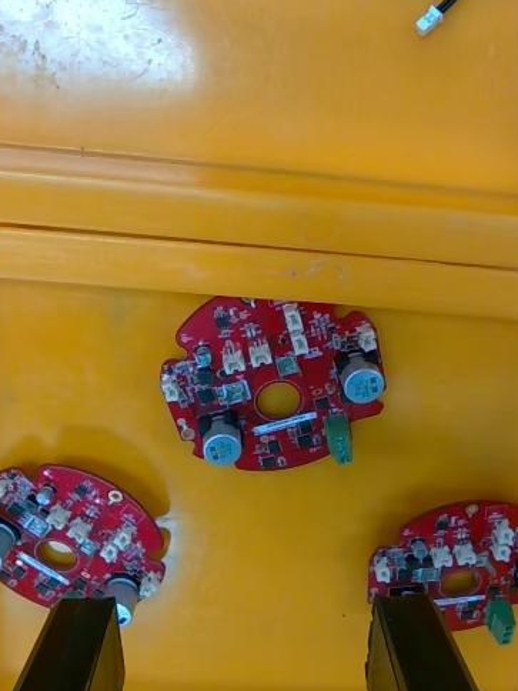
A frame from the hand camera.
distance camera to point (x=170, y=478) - 25.7cm
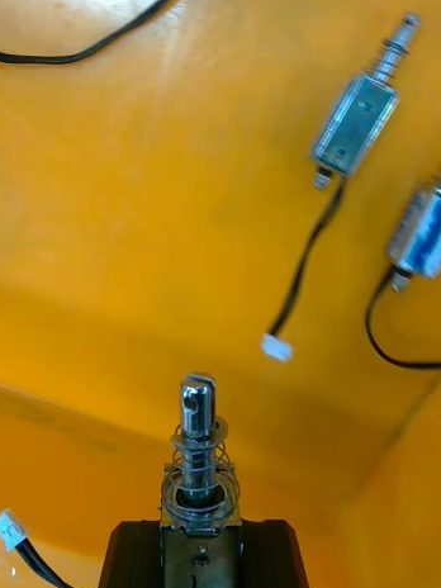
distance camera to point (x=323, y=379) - 22.1cm
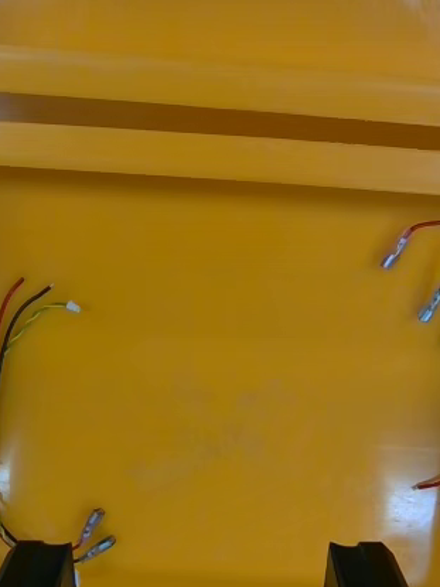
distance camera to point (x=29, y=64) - 18.1cm
